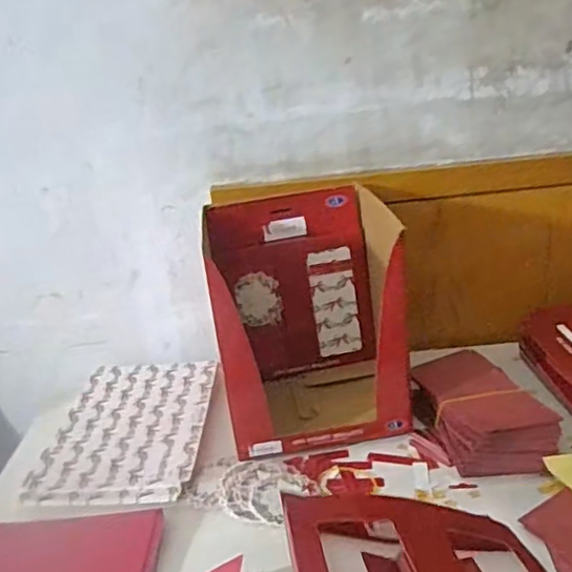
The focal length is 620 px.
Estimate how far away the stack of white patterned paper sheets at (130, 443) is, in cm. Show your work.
Endpoints: (21, 501), (215, 364)
Physical span ≈ 28.9 cm
Span in the image = √((215 − 21)² + (501 − 364)²) = 237 px
Depth = focal length × physical span / span in the image = 620 × 28.9 / 237 = 75.6 cm
